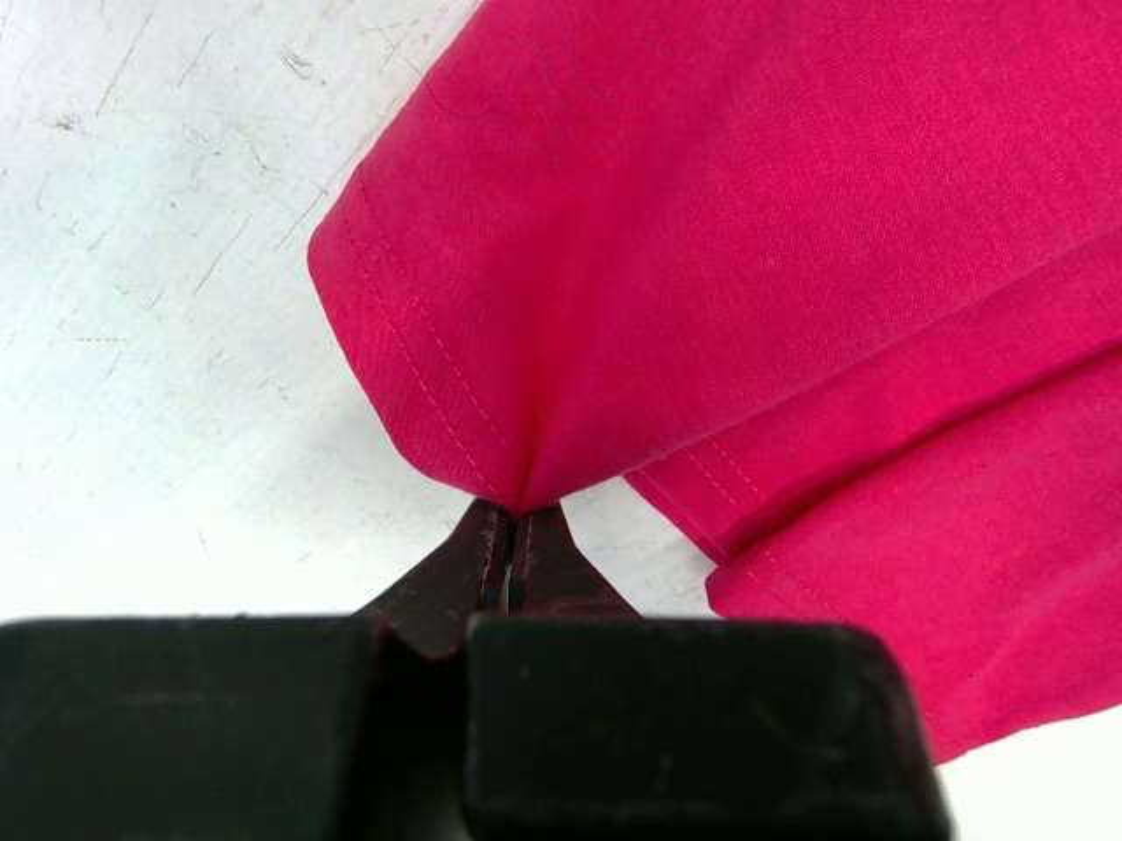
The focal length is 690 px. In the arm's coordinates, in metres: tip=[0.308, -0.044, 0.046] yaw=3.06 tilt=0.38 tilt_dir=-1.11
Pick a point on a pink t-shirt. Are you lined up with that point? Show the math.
Pink t-shirt: pixel (789, 263)
Where the gripper would land: (554, 424)
Error right in the image: about 0.047 m
Error up in the image: about 0.055 m
Image right, in the arm's axes = (cos(yaw), sin(yaw)) = (cos(3.06), sin(3.06)) = (-0.997, 0.082)
Image up, in the arm's axes = (-sin(yaw), cos(yaw)) = (-0.082, -0.997)
Move = error right * image right + error up * image up = 0.047 * (-0.997, 0.082) + 0.055 * (-0.082, -0.997) = (-0.051, -0.051) m
New position = tip + move = (0.308, -0.044) + (-0.051, -0.051) = (0.257, -0.095) m
Distance to move = sqrt((-0.051)^2 + (-0.051)^2) = 0.072 m
Lined up (within 0.02 m)? 0.072 >= 0.02, so no
